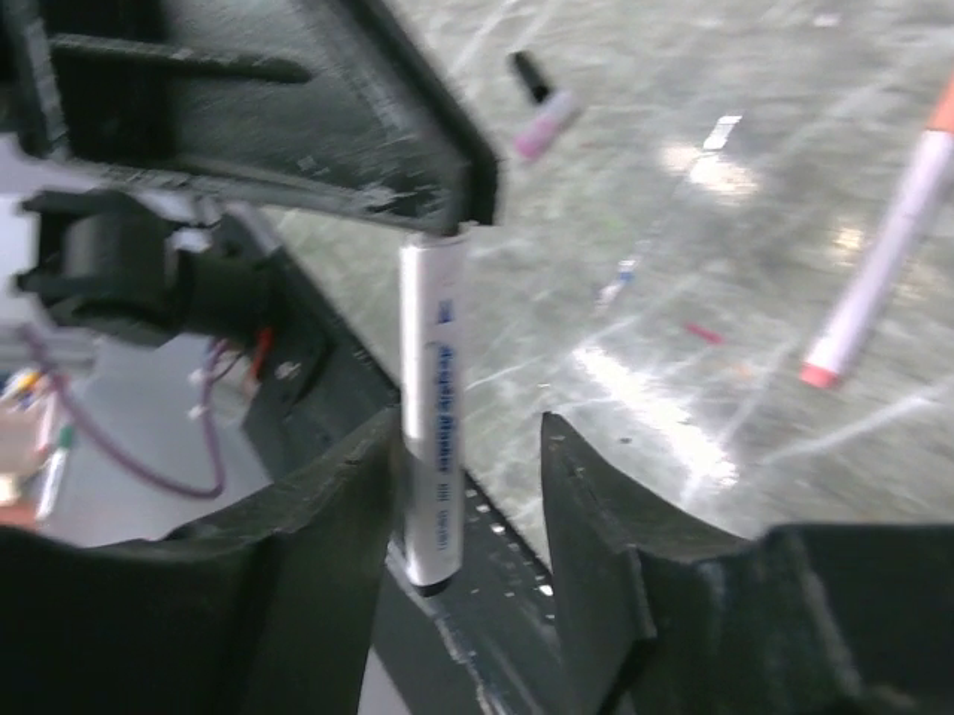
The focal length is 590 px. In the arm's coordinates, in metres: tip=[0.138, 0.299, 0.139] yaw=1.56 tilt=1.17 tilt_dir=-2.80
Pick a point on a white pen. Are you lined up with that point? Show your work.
White pen: pixel (433, 261)
Going straight down, the gripper lands at: (673, 437)
Offset right in the image ≈ 0.028 m, after correcting for the viewing angle (in raw pixels, the point is left of the landing spot)
Offset up in the image ≈ 0.027 m
Image right, in the arm's axes = (cos(yaw), sin(yaw)) = (cos(1.56), sin(1.56)) = (0.011, 1.000)
Image up, in the arm's axes = (-sin(yaw), cos(yaw)) = (-1.000, 0.011)
Move = offset right × image right + offset up × image up = 0.028 × (0.011, 1.000) + 0.027 × (-1.000, 0.011) = (-0.027, 0.028) m
New position = tip + move = (0.138, 0.299) + (-0.027, 0.028) = (0.111, 0.327) m
Length of the move = √((-0.027)² + 0.028²) = 0.039 m
Lined up (within 0.02 m)? 0.039 ≥ 0.02, so no
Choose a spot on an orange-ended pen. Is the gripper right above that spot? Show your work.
Orange-ended pen: pixel (918, 189)
Going straight down, the gripper lands at: (673, 437)
Offset right in the image ≈ 0.094 m
Offset up in the image ≈ 0.080 m
Image right, in the arm's axes = (cos(yaw), sin(yaw)) = (cos(1.56), sin(1.56)) = (0.011, 1.000)
Image up, in the arm's axes = (-sin(yaw), cos(yaw)) = (-1.000, 0.011)
Move = offset right × image right + offset up × image up = 0.094 × (0.011, 1.000) + 0.080 × (-1.000, 0.011) = (-0.079, 0.095) m
New position = tip + move = (0.138, 0.299) + (-0.079, 0.095) = (0.059, 0.394) m
Length of the move = √((-0.079)² + 0.095²) = 0.124 m
Lined up (within 0.02 m)? 0.124 ≥ 0.02, so no
